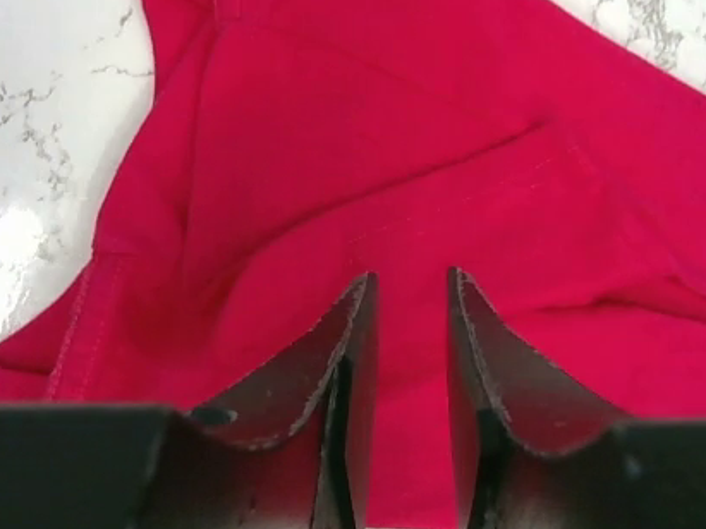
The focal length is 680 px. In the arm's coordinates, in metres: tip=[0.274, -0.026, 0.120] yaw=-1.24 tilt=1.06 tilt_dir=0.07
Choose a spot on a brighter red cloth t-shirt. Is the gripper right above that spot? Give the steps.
Brighter red cloth t-shirt: pixel (378, 105)
Going straight down, the gripper lands at: (299, 290)
Offset right in the image ≈ 0.032 m
Offset up in the image ≈ 0.071 m
Image right, in the arm's axes = (cos(yaw), sin(yaw)) = (cos(-1.24), sin(-1.24)) = (0.325, -0.946)
Image up, in the arm's axes = (-sin(yaw), cos(yaw)) = (0.946, 0.325)
Move = offset right × image right + offset up × image up = 0.032 × (0.325, -0.946) + 0.071 × (0.946, 0.325) = (0.078, -0.007) m
Goal = tip + move = (0.274, -0.026) + (0.078, -0.007) = (0.352, -0.033) m
Distance to move = √(0.078² + (-0.007)²) = 0.078 m
Lined up (within 0.02 m)? 0.078 ≥ 0.02, so no
